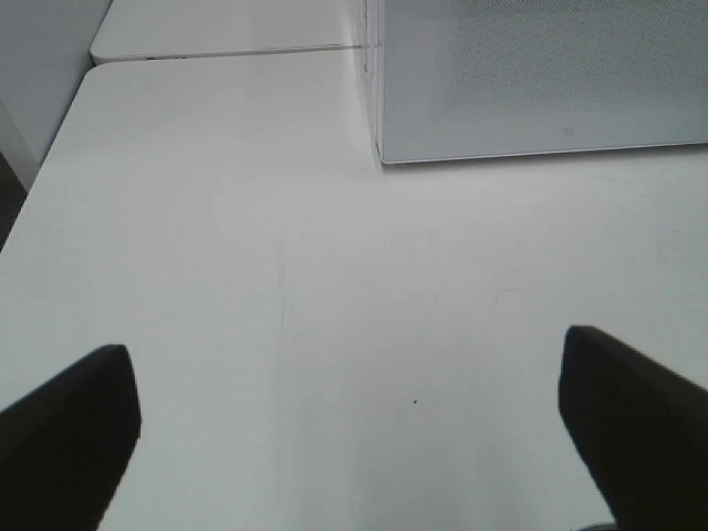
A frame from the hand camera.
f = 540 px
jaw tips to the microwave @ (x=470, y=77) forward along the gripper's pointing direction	14.8 inches
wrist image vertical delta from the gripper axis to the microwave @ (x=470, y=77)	up by 1.5 inches
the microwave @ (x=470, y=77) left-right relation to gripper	right
